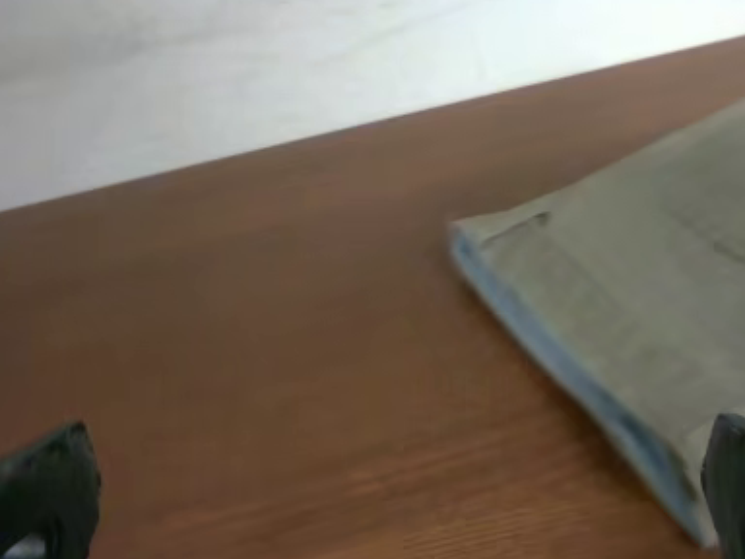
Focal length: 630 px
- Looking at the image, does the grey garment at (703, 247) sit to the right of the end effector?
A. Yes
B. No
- A.
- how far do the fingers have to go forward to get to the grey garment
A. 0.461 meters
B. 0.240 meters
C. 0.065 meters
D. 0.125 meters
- B.
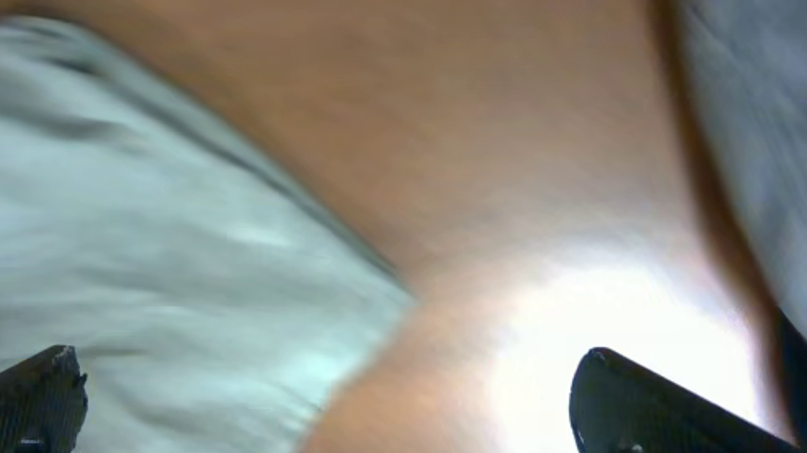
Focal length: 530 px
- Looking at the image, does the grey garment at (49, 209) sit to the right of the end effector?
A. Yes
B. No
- B.
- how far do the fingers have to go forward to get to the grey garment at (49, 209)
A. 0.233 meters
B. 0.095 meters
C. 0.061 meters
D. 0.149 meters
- A.
